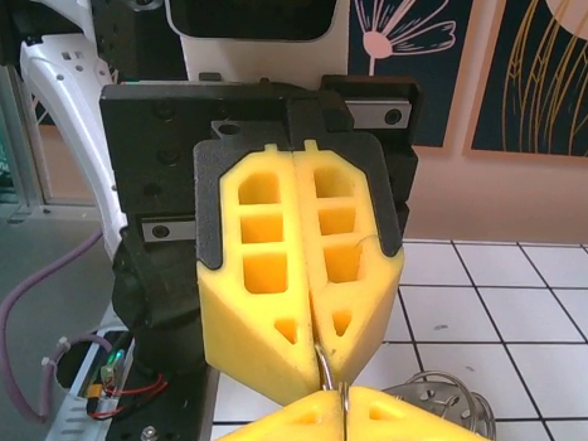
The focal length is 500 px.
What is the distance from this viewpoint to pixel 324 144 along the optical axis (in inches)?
5.45

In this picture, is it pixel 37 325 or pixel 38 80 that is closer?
pixel 38 80

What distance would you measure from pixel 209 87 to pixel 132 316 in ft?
0.93

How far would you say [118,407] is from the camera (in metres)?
0.42

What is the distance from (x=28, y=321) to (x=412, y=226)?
1.713 ft

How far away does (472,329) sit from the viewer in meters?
0.54

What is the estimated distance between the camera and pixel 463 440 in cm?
6.7

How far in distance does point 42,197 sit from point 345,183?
2.265 ft

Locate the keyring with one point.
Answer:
(326, 371)

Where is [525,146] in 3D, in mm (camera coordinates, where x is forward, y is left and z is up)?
(708, -341, 109)

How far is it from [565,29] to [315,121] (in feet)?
2.10

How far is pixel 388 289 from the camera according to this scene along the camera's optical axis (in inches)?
4.63

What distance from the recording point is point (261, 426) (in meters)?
0.07

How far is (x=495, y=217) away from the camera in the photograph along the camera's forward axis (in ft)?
2.48

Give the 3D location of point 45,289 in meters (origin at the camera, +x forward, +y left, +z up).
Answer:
(0.571, 0.275, -0.077)

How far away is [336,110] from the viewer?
0.14 metres

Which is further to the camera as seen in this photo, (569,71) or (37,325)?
(569,71)
